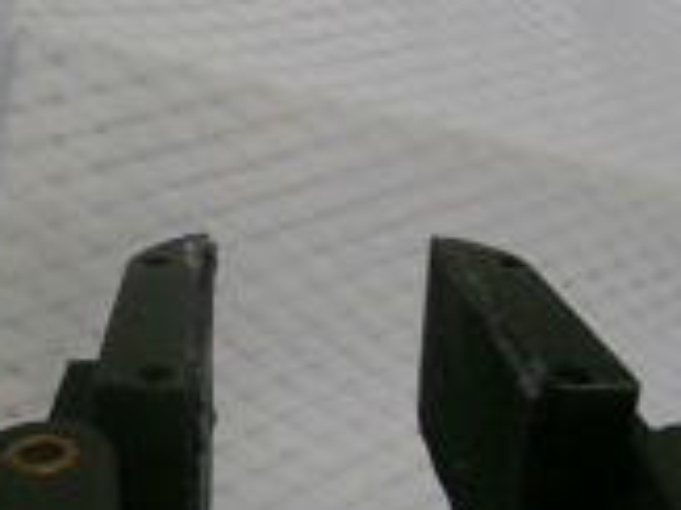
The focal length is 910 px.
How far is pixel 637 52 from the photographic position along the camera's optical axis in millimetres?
263

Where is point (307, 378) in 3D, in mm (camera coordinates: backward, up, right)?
(-174, -24, -7)

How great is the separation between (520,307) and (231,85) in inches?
4.67

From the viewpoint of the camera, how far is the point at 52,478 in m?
0.067

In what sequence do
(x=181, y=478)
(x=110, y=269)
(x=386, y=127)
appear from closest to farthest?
(x=181, y=478)
(x=110, y=269)
(x=386, y=127)

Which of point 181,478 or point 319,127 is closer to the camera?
point 181,478

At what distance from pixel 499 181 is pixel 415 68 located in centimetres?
3.4

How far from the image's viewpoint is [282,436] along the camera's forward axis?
16.6 centimetres

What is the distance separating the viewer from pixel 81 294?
0.528 feet

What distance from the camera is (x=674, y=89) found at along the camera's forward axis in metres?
0.263

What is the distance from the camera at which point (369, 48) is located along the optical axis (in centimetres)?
21.9

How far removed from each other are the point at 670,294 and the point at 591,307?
25 millimetres

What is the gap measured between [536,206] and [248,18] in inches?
3.13

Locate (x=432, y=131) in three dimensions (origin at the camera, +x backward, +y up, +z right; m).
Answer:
(-0.216, 0.028, 0.020)

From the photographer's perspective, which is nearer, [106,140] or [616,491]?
[616,491]

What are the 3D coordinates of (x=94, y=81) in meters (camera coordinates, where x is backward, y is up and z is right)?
(-0.181, 0.035, -0.050)

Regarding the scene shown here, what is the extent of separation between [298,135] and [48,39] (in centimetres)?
5.6

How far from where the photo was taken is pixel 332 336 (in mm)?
181

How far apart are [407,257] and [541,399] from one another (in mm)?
119

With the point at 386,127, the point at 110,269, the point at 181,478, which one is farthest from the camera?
the point at 386,127

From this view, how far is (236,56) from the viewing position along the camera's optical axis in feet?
0.660

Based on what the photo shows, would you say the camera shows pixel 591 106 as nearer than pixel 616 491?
No

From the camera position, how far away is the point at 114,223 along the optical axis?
17.0 cm
